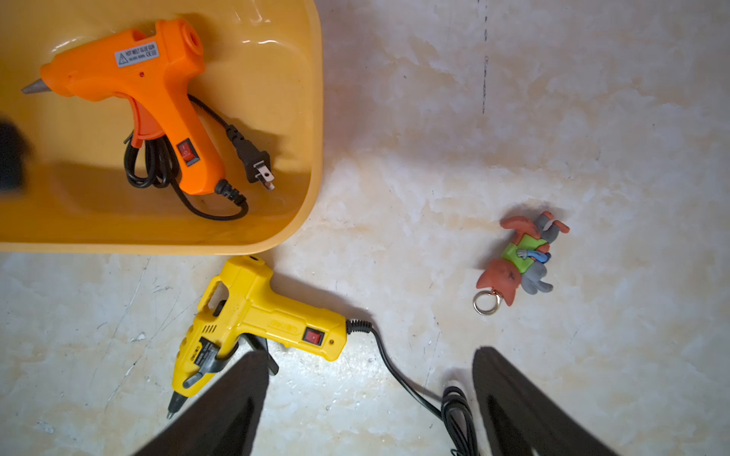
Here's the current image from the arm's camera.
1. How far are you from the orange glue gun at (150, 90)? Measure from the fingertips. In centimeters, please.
21.2
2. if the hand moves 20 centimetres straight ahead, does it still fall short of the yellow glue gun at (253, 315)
no
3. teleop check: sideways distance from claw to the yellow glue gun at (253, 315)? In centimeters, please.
left: 9.0
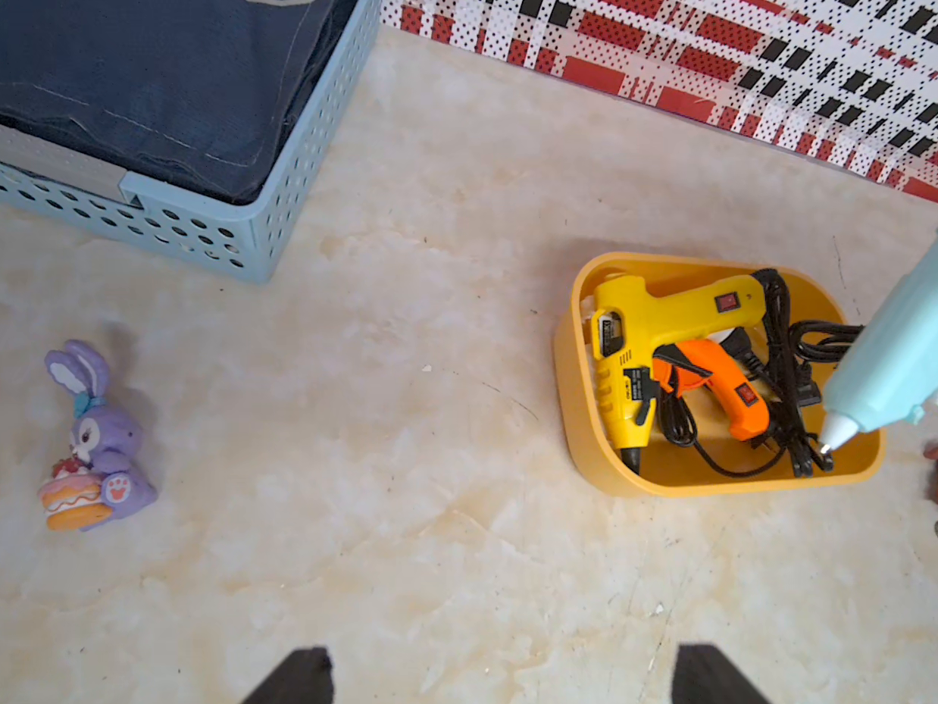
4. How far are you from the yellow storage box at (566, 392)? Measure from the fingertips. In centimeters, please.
26.7
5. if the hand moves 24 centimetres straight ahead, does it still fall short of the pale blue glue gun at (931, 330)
no
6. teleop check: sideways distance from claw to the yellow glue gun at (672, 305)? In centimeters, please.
right: 11.3
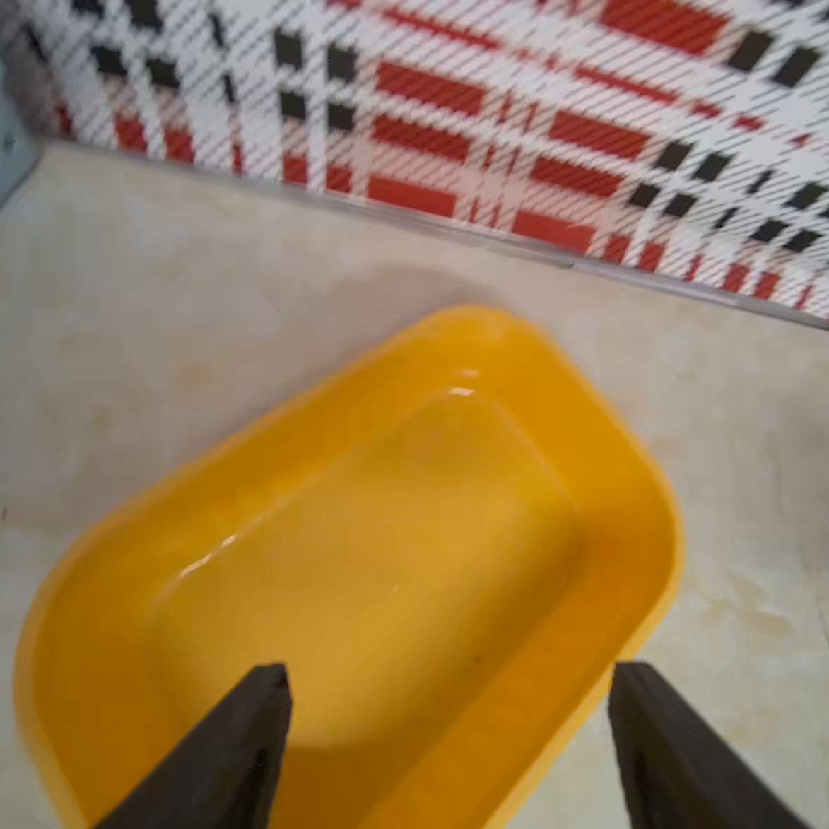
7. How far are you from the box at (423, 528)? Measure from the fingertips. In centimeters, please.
16.0
